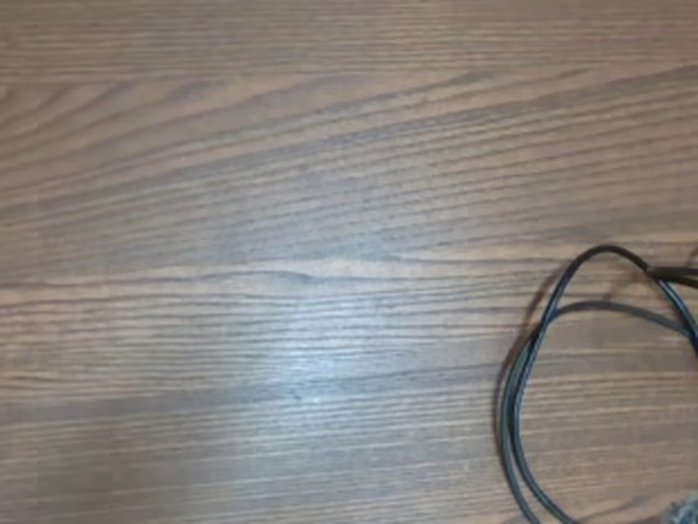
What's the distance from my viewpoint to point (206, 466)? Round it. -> 0.41m
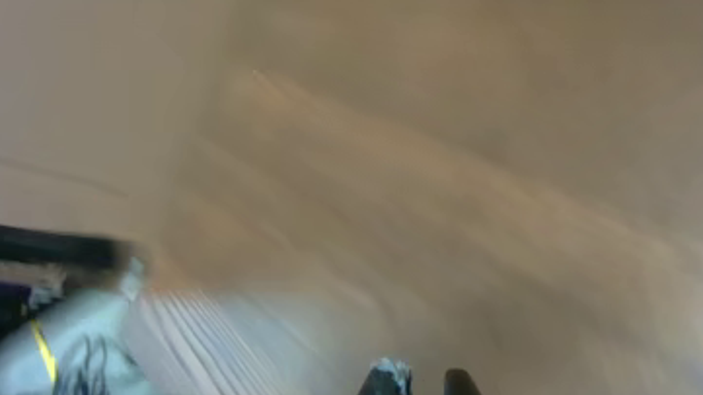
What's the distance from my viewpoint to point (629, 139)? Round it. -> 0.48m
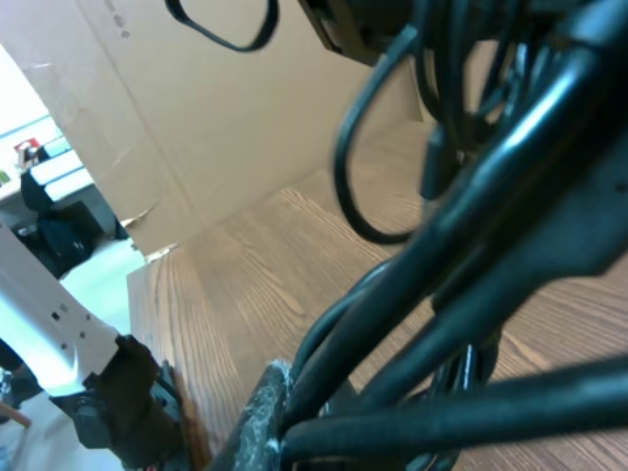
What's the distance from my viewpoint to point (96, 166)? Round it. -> 0.85m
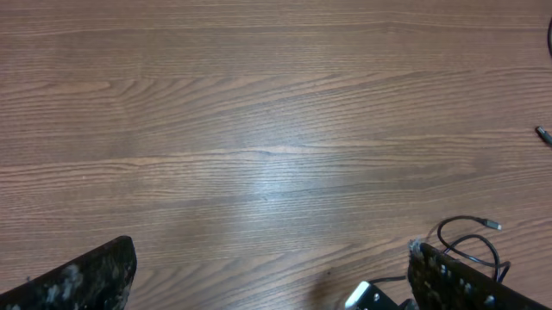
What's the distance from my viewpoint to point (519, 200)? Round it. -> 0.49m
